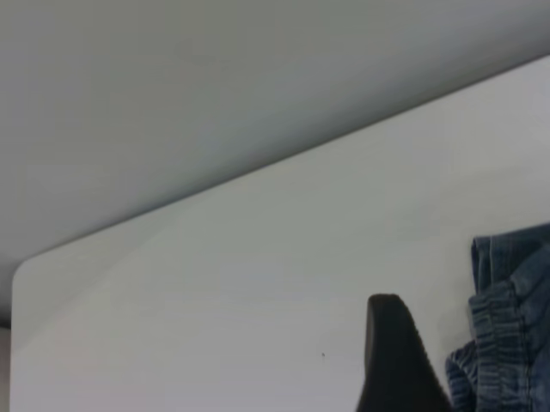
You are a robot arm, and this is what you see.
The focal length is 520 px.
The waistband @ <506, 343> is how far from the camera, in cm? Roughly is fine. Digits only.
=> 45
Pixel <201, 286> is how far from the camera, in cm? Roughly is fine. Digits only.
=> 62
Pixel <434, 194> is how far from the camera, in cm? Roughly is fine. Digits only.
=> 55
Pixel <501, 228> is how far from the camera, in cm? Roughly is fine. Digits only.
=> 50
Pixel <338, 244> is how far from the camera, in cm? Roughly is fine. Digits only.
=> 58
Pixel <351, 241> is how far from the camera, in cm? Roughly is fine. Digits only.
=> 57
